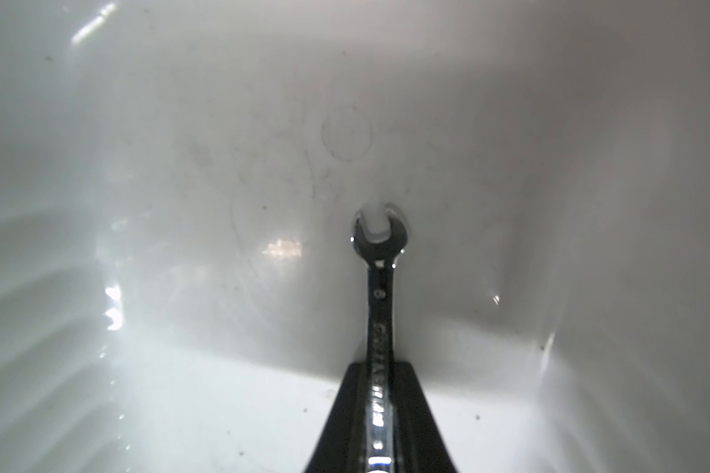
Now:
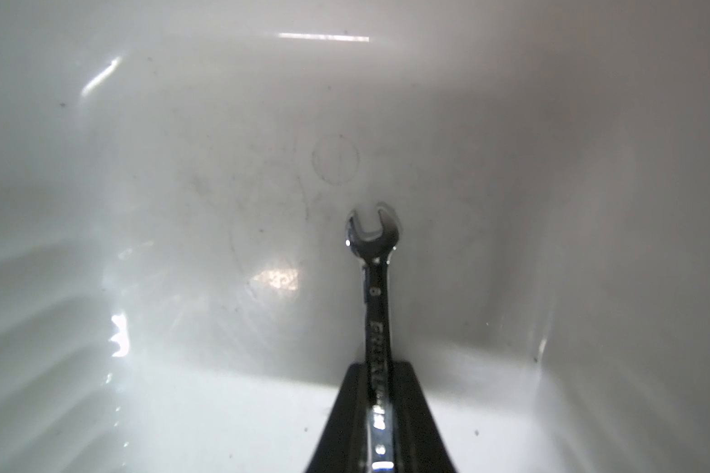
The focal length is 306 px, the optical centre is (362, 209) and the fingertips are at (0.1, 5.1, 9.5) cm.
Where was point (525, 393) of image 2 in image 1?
[529, 381]
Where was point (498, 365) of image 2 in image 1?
[504, 350]
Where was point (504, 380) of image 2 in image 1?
[509, 367]
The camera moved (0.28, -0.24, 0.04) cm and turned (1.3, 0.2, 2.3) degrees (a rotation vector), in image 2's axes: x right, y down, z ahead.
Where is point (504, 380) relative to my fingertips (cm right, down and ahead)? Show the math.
Match in image 1: (509, 367)
Lens distortion: small, but non-square pixels can throw off triangulation
Estimated depth ≈ 7.9 cm
Right of the camera ≈ 3.7 cm
Down from the camera ≈ 4.1 cm
Offset = (right, down, depth) - fingertips = (3.7, 4.1, 7.9) - (0.1, 5.1, 9.5) = (3.6, -1.0, -1.6) cm
Is that point where the fingertips would close? maybe
